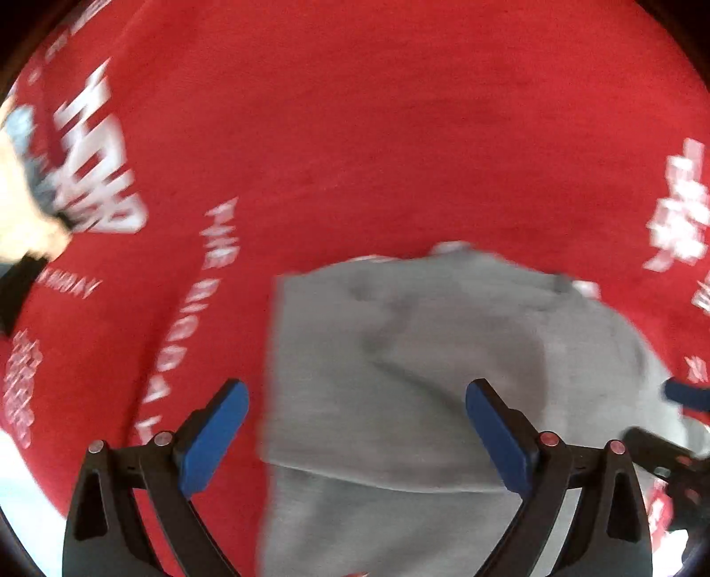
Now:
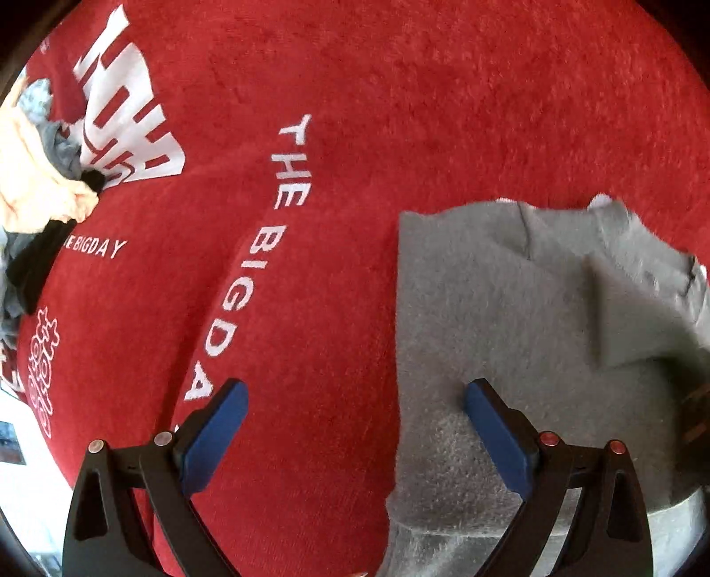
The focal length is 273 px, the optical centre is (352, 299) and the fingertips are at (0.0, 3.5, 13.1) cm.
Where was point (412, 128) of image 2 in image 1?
[308, 209]
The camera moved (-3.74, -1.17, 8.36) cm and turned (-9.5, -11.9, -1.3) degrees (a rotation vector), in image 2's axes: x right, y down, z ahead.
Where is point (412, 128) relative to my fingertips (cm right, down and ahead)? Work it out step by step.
Match in image 1: (308, 209)
Lens distortion: too large to triangulate
Estimated depth ≈ 16.9 cm
Right of the camera ≈ 4.4 cm
Down from the camera ≈ -12.6 cm
From the fingertips = (right, down, depth) − fingertips = (4.4, -12.6, 16.9) − (0.0, 3.5, 13.1) = (4.4, -16.1, 3.8) cm
Between the fingers? no
